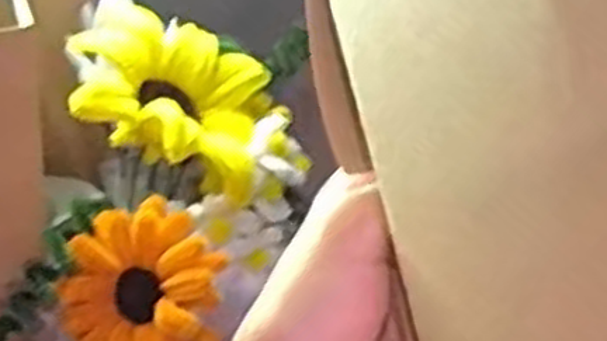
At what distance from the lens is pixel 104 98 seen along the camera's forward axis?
0.398 metres

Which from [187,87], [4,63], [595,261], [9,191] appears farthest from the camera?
[187,87]

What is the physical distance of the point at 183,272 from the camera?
1.296 feet

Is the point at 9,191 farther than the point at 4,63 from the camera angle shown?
Yes

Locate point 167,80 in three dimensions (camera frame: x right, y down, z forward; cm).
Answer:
(-6.2, -4.1, 44.3)

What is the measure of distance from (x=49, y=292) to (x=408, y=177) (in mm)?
227

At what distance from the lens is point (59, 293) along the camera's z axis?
16.29 inches

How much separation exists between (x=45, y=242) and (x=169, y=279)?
6.5cm

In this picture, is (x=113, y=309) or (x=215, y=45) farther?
(x=215, y=45)

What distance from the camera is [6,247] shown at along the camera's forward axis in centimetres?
41.6

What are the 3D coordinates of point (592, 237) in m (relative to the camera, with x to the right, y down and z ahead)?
(0.058, 0.014, 0.192)

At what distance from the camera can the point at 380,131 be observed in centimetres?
24.6

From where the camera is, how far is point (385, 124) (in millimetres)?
244

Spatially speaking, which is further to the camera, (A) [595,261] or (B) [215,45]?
(B) [215,45]

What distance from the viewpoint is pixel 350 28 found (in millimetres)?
251

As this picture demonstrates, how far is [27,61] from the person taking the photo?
0.373 metres

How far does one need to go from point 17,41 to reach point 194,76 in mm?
99

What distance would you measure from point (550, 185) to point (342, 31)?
0.261ft

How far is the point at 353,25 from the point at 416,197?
0.049 meters

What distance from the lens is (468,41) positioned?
0.210 m

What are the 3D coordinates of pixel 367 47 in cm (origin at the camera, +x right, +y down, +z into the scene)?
(1.6, -3.2, 24.6)

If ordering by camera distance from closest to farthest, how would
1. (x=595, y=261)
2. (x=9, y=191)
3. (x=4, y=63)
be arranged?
(x=595, y=261) → (x=4, y=63) → (x=9, y=191)

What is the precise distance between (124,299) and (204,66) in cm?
11.5
